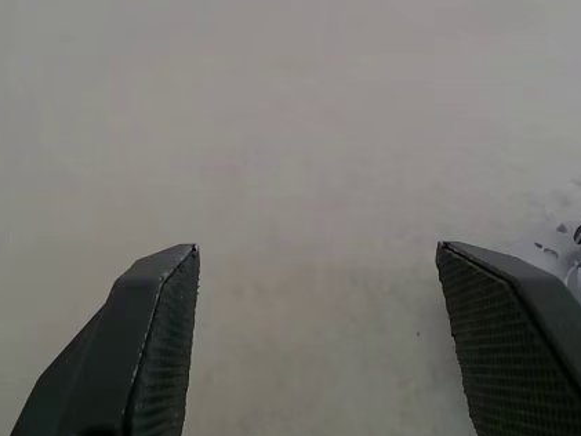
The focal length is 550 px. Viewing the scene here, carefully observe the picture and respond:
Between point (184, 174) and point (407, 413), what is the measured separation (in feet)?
0.440

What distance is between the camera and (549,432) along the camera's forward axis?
6.7 centimetres

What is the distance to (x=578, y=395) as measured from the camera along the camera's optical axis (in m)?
0.062

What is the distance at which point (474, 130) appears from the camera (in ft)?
1.029

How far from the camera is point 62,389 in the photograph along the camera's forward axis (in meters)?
0.063

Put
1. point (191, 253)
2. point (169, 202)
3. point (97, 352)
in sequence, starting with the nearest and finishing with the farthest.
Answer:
1. point (97, 352)
2. point (191, 253)
3. point (169, 202)

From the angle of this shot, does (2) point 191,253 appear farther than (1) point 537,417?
Yes

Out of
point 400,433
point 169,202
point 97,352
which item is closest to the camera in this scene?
point 97,352

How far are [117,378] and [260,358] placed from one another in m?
0.119

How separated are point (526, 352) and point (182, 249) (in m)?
0.059

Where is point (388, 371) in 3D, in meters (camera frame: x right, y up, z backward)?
(0.032, -0.051, -0.184)

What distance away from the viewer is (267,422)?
0.162 metres

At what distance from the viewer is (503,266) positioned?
0.084 meters

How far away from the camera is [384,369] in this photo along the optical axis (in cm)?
18.4

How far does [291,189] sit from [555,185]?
141mm

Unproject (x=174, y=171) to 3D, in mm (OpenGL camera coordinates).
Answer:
(-52, 21, -241)

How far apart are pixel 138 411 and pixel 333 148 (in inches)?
8.84

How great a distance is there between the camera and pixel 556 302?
2.94 inches

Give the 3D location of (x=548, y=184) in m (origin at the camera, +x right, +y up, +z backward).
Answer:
(0.132, 0.017, -0.286)

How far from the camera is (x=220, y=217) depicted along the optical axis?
225 mm

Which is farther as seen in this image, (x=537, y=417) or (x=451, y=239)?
(x=451, y=239)

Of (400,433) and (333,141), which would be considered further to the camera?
(333,141)

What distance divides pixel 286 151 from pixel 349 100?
0.227 feet
